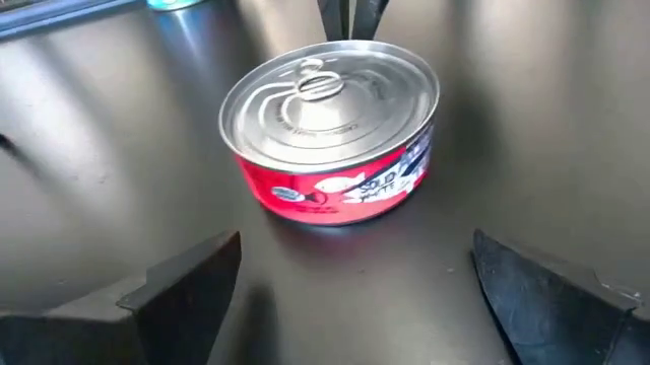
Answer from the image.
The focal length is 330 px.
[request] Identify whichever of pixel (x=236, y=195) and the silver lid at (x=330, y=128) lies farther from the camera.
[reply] Pixel (x=236, y=195)
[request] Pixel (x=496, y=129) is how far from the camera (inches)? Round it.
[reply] Approx. 6in
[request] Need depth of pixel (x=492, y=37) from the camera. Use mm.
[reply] Approx. 199mm
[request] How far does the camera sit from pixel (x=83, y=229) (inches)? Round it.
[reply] Approx. 6in
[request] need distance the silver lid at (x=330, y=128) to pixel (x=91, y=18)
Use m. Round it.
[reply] Approx. 0.38m
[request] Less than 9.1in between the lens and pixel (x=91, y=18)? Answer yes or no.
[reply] No
